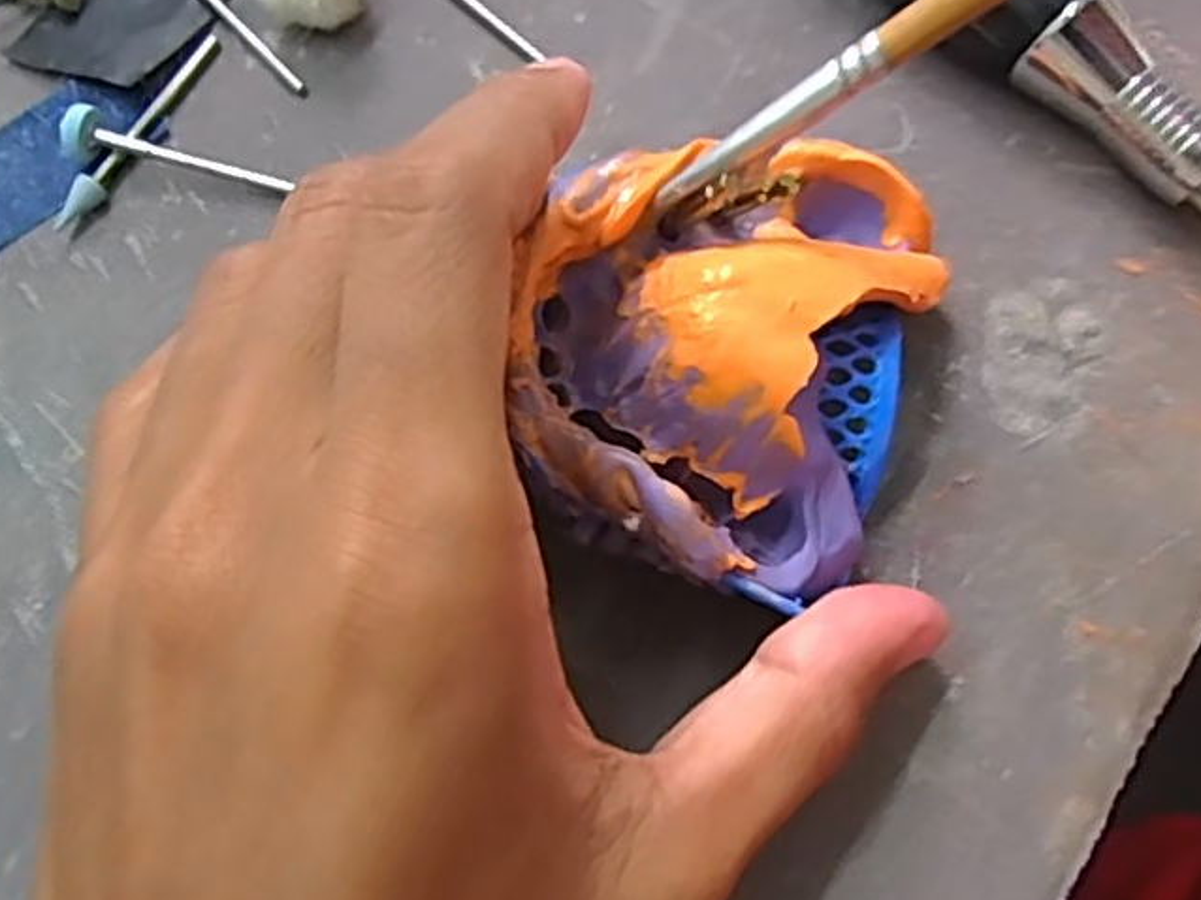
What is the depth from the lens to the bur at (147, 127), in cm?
19.8
